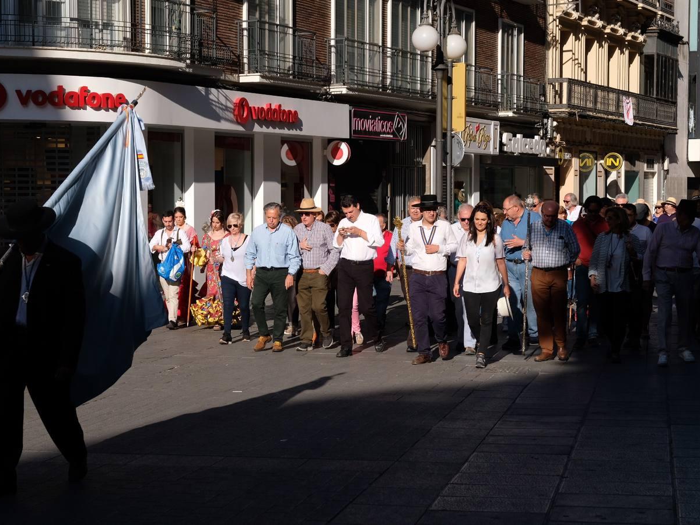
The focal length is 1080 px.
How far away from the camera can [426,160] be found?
30.0 m

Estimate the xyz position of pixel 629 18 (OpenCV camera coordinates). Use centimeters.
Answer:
(1097, -956, 4256)

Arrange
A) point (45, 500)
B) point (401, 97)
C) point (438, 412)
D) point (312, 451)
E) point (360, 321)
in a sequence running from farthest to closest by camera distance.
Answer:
point (401, 97) > point (360, 321) > point (438, 412) > point (312, 451) > point (45, 500)

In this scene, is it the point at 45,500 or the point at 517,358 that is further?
the point at 517,358

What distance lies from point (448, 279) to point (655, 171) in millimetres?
33942

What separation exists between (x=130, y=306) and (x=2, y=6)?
13.3 metres

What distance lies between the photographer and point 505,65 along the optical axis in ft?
111

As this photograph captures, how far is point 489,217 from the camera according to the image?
40.5 ft

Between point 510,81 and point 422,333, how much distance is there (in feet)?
74.8

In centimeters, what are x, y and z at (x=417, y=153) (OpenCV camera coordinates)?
(186, -300, 2961)

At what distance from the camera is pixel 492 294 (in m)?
12.2

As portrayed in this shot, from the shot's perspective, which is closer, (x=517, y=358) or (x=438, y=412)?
(x=438, y=412)

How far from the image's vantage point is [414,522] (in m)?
5.91

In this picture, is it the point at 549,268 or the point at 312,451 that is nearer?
the point at 312,451

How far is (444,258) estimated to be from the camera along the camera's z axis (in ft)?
40.8

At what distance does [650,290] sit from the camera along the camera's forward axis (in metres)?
13.7

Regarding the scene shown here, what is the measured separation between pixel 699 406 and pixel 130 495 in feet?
17.3

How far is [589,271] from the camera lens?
1300 centimetres

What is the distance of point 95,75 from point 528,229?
32.9ft

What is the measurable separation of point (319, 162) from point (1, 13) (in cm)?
877

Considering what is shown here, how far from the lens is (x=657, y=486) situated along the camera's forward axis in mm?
6594

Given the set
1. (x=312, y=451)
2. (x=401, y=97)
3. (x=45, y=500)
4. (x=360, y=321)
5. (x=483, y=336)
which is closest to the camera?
(x=45, y=500)

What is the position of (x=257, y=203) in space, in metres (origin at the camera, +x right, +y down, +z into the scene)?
(-2.02, -1.28, 23.53)
